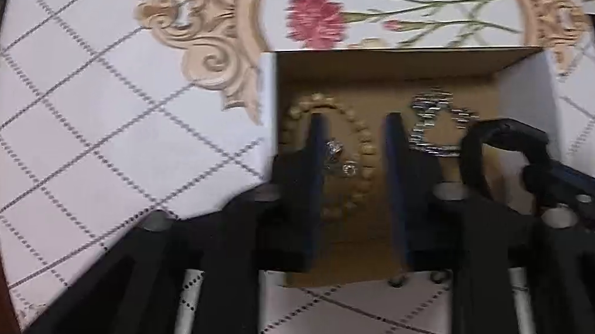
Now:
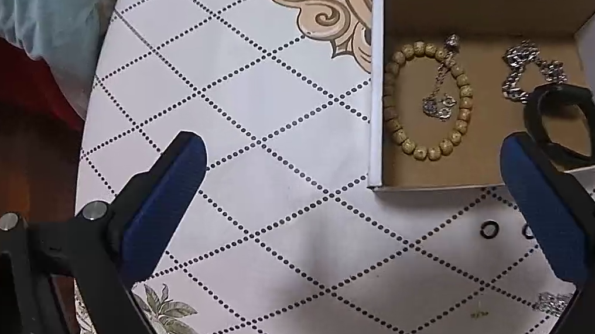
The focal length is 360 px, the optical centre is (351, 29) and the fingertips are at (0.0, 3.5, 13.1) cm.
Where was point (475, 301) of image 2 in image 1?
out of view
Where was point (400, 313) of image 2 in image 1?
out of view
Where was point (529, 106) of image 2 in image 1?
[436, 162]
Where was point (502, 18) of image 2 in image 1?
[412, 70]
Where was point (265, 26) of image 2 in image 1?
[150, 72]
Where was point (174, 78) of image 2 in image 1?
[65, 131]
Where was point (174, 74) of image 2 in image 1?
[65, 127]
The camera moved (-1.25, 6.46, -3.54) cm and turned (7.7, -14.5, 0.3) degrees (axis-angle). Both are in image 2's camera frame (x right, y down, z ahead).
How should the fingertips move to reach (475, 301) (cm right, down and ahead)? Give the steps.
Match in image 1: out of view, so can't triangulate
Depth ≈ 18.0 cm
Right of the camera ≈ 8.3 cm
Down from the camera ≈ 18.2 cm
From the fingertips = (right, down, depth) − fingertips = (8.3, 18.2, 18.0) − (0.0, 3.5, 13.1) = (8.3, 14.7, 4.9) cm
Would closing now pinch that exact spot? no
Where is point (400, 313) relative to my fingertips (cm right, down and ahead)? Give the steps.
Match in image 1: out of view, so can't triangulate
Depth ≈ 18.0 cm
Right of the camera ≈ 3.2 cm
Down from the camera ≈ 18.6 cm
From the fingertips = (right, down, depth) − fingertips = (3.2, 18.6, 18.0) − (0.0, 3.5, 13.1) = (3.2, 15.1, 4.9) cm
Would closing now pinch that exact spot? no
